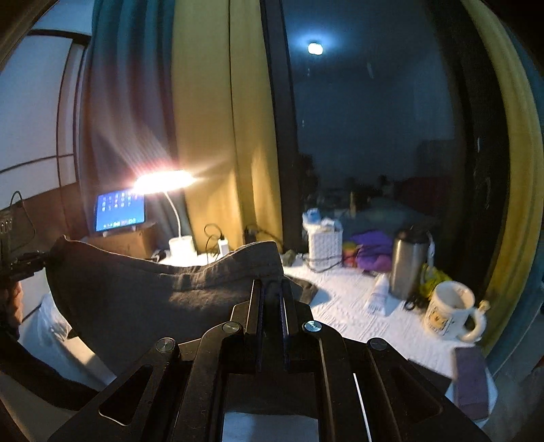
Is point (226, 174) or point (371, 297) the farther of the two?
point (226, 174)

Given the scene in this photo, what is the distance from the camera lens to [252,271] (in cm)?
12.4

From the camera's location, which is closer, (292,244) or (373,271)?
(373,271)

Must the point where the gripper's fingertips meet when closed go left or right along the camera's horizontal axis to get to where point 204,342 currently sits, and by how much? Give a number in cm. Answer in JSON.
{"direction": "left", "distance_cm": 2.3}

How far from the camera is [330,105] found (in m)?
0.57

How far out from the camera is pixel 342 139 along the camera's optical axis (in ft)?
1.99

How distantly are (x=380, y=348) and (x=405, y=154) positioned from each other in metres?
0.75

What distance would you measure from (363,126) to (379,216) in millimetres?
318

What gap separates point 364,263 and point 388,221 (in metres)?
0.25

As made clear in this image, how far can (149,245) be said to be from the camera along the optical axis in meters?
0.72

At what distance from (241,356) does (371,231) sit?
649mm

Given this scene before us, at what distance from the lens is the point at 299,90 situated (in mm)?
566

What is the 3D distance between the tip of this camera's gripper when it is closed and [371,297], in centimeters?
38.8

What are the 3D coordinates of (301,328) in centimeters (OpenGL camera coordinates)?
(1.2, -3.7, -7.3)

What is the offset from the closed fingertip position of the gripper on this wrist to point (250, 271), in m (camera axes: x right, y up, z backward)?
(-0.013, 0.013, 0.005)

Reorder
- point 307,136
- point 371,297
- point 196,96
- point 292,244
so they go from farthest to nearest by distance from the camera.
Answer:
point 292,244 → point 307,136 → point 196,96 → point 371,297

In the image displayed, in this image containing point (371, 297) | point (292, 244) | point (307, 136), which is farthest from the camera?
point (292, 244)

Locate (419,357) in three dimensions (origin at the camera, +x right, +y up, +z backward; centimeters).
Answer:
(26.6, -22.3, -25.2)

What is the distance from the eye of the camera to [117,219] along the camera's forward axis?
643mm

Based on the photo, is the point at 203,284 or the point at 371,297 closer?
the point at 203,284

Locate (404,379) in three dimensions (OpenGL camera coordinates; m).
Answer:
(0.041, -0.045, -0.042)

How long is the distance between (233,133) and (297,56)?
0.36 metres

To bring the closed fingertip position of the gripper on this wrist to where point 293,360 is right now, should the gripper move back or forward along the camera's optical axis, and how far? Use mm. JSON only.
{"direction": "back", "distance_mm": 70}

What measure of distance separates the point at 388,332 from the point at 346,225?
1.417 feet

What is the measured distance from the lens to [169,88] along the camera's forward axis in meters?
0.52

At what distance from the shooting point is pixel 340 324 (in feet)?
1.26

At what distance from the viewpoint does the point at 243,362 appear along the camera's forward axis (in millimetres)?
60
